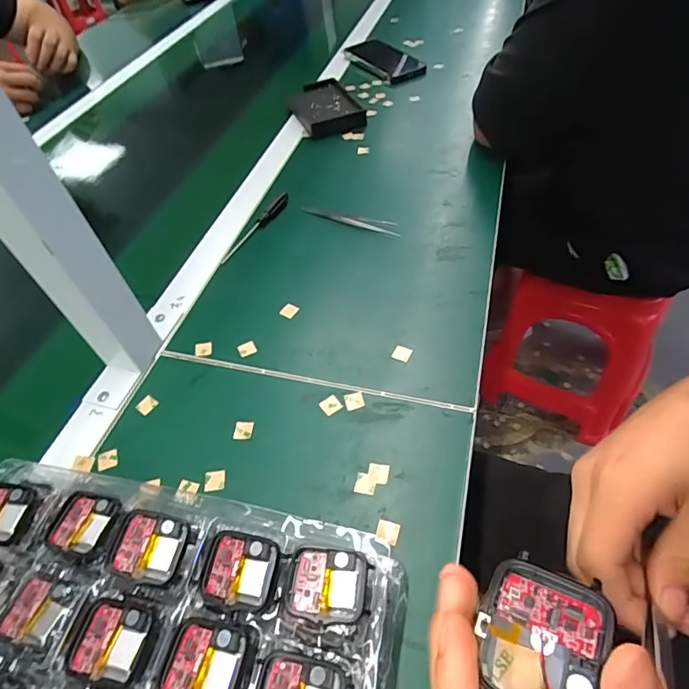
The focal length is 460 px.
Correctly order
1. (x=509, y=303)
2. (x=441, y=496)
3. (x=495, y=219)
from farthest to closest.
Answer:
(x=509, y=303) > (x=495, y=219) > (x=441, y=496)

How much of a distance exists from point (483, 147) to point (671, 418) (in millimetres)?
483

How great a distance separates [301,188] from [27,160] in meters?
0.371

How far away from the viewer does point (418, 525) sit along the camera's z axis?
322 millimetres

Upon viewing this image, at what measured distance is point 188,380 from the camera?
16.59 inches

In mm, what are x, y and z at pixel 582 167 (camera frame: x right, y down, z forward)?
(338, -251, 651)

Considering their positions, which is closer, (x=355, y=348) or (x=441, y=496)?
(x=441, y=496)

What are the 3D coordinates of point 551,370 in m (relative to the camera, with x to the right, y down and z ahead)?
(0.566, 0.070, 1.257)

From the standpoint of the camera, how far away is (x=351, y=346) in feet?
1.402

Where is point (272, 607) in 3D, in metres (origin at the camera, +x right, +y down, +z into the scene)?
(-0.039, 0.142, 0.248)

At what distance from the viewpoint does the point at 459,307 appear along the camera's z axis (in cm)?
45.3

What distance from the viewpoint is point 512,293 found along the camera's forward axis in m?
1.036

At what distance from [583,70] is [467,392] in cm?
43.4

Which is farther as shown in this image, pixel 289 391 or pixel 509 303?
pixel 509 303

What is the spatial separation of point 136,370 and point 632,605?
0.401m

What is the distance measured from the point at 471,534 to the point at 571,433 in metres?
0.755

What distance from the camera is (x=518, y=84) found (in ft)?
1.812

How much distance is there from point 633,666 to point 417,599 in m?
0.181

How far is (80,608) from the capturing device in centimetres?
26.0

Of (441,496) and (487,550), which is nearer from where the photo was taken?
(441,496)

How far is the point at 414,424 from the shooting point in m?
0.371

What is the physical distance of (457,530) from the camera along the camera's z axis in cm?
32.0

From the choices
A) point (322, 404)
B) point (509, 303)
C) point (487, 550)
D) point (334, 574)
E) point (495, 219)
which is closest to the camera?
point (334, 574)
